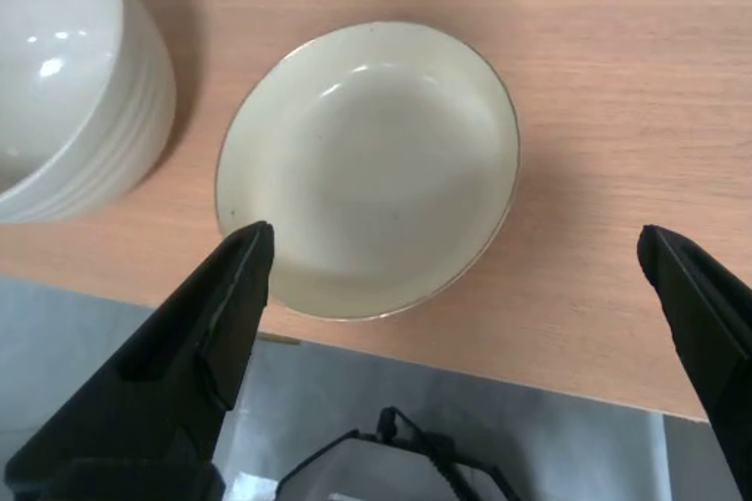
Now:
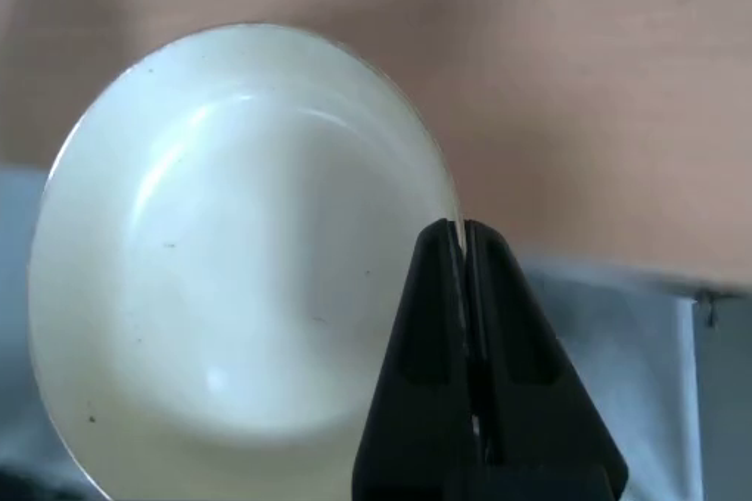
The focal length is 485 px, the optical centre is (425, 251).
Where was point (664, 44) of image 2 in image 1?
[633, 179]
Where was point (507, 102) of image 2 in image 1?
[477, 229]
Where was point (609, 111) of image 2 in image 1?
[582, 244]
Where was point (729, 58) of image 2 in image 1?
[698, 196]
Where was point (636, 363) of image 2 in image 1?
[606, 448]
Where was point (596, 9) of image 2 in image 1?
[565, 139]
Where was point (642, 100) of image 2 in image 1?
[614, 235]
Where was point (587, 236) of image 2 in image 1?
[563, 380]
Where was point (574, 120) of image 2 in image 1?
[546, 251]
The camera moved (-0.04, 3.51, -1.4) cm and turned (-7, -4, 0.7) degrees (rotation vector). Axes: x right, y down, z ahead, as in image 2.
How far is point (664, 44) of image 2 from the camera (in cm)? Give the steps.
In image 1: (633, 179)
Lens distortion: small
Corrected for the turn = (633, 179) rotated by (7, 4, -0.7) degrees = (679, 110)
Parallax in y = 110 - 44 = 66 px
Pixels from centre = 110 - 251 = -141 px
Depth = (focal length × move down - pixels from centre × move ahead) / parallax = (485 × 3.51 - (-141) × (-1.4)) / 66 = (1702.35 - 197.4) / 66 = 1504.95 / 66 = 22.8 cm
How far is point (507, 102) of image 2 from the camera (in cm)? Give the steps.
In image 1: (477, 229)
Lens distortion: small
Corrected for the turn = (477, 229) rotated by (7, 4, -0.7) degrees = (512, 168)
Parallax in y = 168 - 102 = 66 px
Pixels from centre = 168 - 251 = -83 px
Depth = (focal length × move down - pixels from centre × move ahead) / parallax = (485 × 3.51 - (-83) × (-1.4)) / 66 = (1702.35 - 116.2) / 66 = 1586.15 / 66 = 24.0 cm
